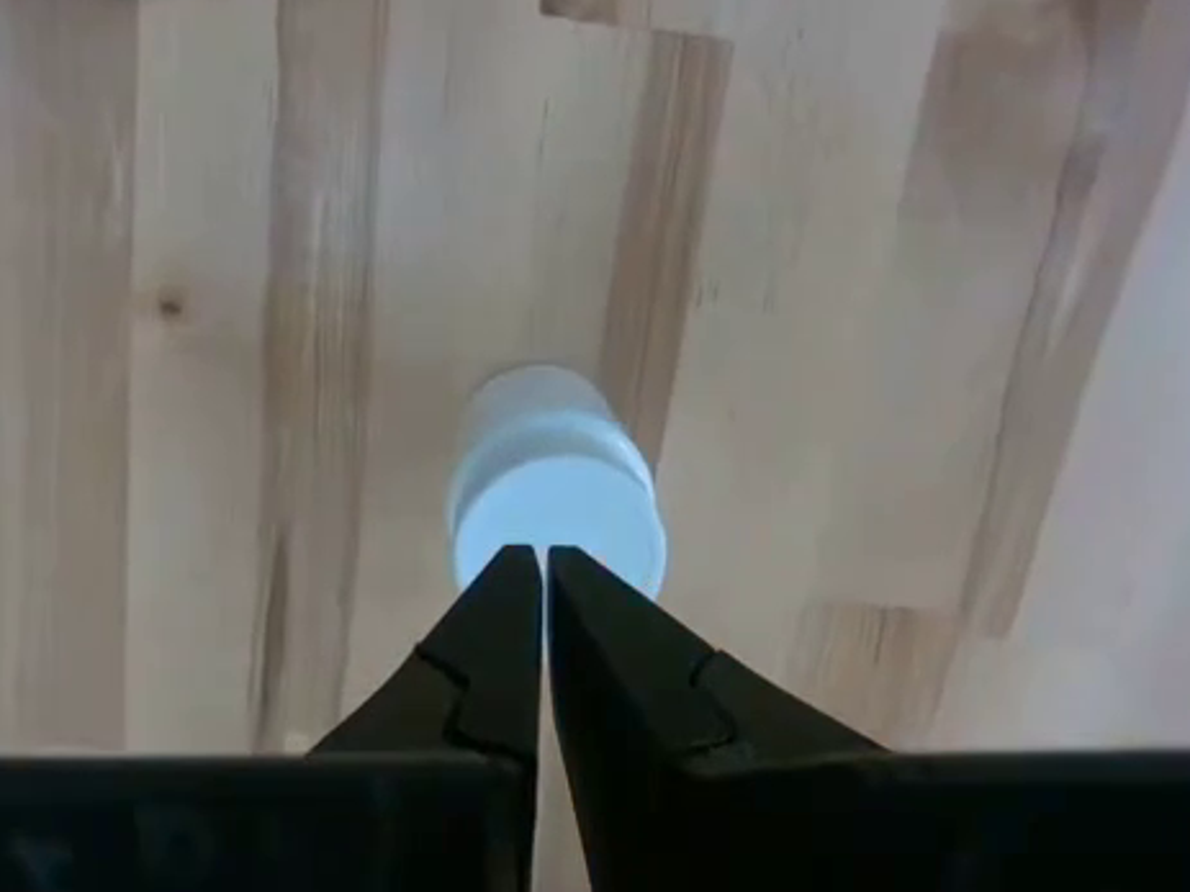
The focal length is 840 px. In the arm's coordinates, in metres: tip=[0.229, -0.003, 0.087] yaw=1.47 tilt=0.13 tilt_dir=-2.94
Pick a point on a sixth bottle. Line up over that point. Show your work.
Sixth bottle: pixel (551, 494)
Where the gripper would land: (547, 527)
Gap right in the picture ≈ 0.000 m
Gap up in the picture ≈ 0.005 m
Picture right, in the arm's axes = (cos(yaw), sin(yaw)) = (cos(1.47), sin(1.47)) = (0.101, 0.995)
Picture up, in the arm's axes = (-sin(yaw), cos(yaw)) = (-0.995, 0.101)
Move = gap right · picture right + gap up · picture up = 0.000 · (0.101, 0.995) + 0.005 · (-0.995, 0.101) = (-0.005, 0.001) m
Target = tip + move = (0.229, -0.003) + (-0.005, 0.001) = (0.224, -0.002) m
Distance to move = √((-0.005)² + 0.001²) = 0.005 m
Already lined up (within 0.02 m)? 0.005 < 0.02, so yes
